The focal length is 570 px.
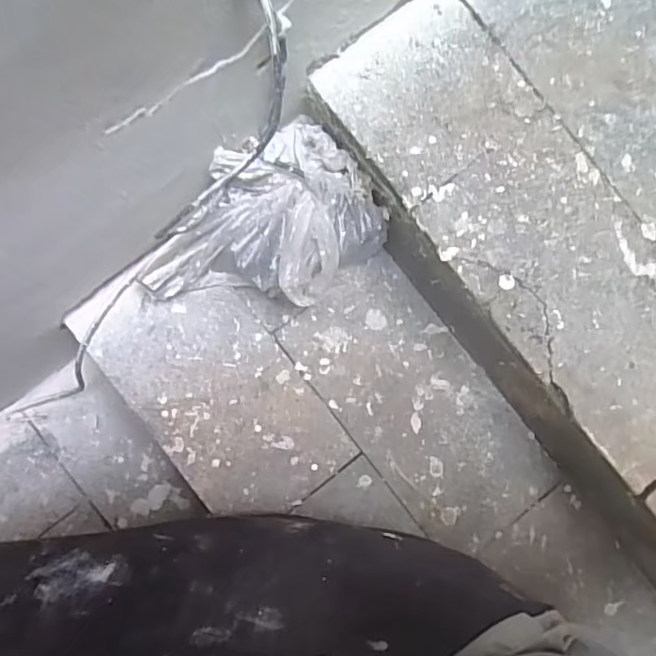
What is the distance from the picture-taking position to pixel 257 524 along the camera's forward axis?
18.80 inches

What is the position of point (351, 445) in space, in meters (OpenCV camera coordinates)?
(0.023, 0.119, 0.580)

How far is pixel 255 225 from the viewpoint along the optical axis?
1.683 feet

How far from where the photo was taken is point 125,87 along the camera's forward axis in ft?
1.10

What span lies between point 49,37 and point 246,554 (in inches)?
14.27

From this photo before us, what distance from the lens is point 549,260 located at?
48.1 centimetres

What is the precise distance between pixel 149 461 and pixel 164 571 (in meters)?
0.28

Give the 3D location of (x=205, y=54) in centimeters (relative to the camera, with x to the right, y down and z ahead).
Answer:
(-7.8, -17.4, 36.1)

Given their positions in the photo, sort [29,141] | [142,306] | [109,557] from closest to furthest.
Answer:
1. [29,141]
2. [109,557]
3. [142,306]

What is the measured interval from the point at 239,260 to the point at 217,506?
24.3 cm

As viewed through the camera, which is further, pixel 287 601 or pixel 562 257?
pixel 562 257

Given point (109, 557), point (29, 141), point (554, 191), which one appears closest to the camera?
point (29, 141)

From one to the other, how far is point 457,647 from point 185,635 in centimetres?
18.9

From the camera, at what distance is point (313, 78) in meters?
0.48

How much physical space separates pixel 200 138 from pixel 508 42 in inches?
11.08

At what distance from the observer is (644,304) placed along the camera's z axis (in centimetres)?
48.2

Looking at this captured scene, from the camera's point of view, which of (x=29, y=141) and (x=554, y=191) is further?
(x=554, y=191)

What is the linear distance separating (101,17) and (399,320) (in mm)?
393

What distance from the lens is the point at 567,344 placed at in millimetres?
475

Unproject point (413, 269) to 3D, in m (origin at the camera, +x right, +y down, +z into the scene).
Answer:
(0.090, -0.061, 0.594)

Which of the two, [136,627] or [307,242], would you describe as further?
[307,242]

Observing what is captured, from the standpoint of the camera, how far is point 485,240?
1.574 feet

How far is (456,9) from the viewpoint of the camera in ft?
1.63
